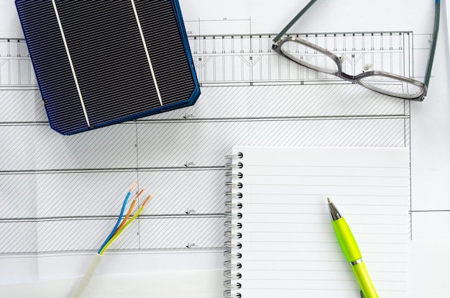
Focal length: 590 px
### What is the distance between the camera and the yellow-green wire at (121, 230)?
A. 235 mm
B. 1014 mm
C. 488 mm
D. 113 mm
C. 488 mm

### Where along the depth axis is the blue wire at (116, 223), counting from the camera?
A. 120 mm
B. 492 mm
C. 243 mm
B. 492 mm

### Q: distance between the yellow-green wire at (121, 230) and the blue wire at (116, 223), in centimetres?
0.8 cm

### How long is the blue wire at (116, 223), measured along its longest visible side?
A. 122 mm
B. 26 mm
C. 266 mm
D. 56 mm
D. 56 mm

